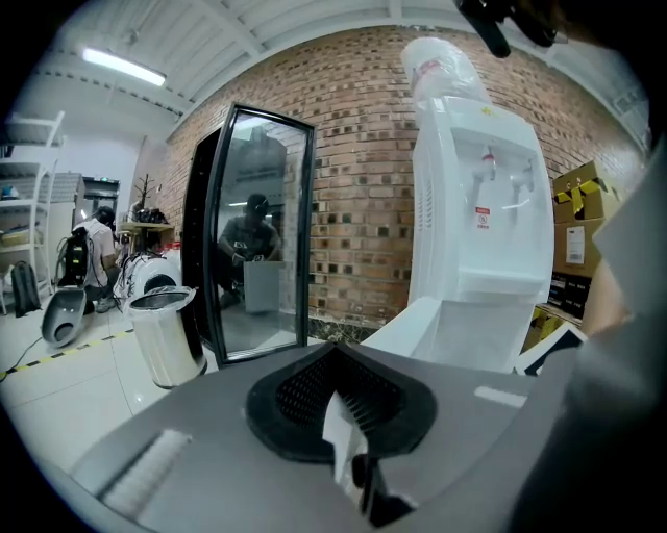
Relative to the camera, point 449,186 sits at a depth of 22.9 cm.
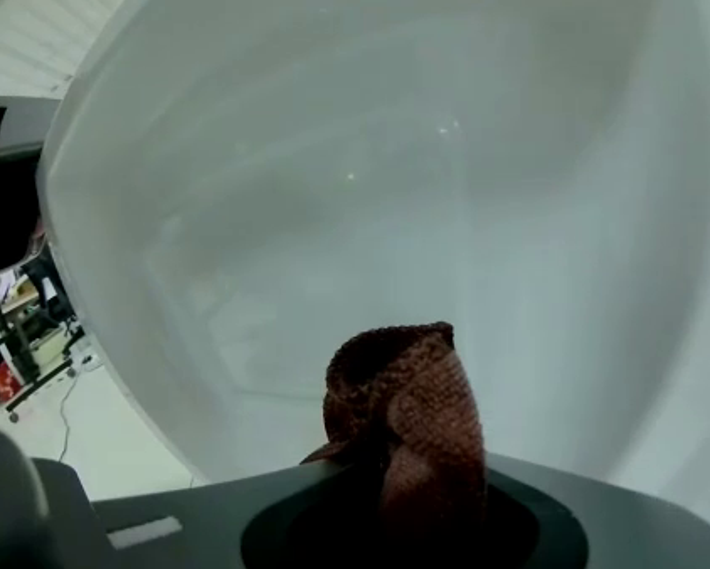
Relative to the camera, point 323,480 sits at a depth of 6.3 cm.
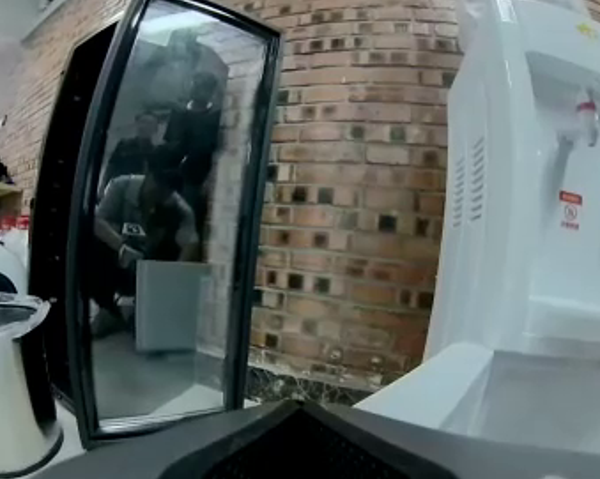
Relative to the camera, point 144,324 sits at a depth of 48.0 cm.
